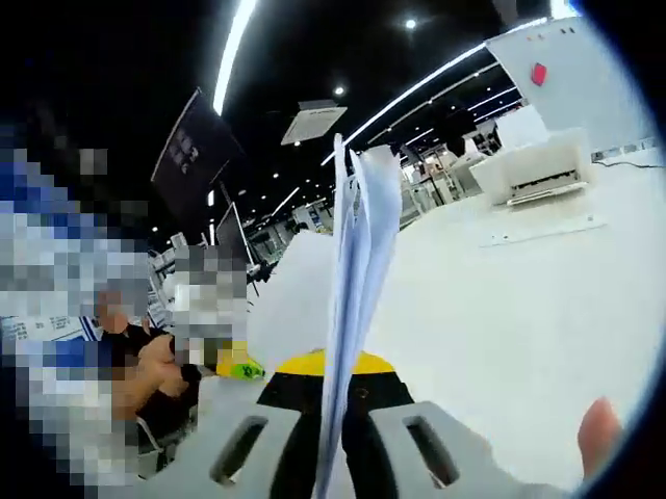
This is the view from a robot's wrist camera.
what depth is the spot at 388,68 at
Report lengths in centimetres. Around 251.8 centimetres
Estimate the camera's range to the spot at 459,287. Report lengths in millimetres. Around 290 millimetres
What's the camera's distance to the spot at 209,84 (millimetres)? Around 1508 millimetres
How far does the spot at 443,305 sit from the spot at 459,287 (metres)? Around 0.044 metres
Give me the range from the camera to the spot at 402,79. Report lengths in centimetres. Around 293.8 centimetres
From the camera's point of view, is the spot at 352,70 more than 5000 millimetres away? Nope
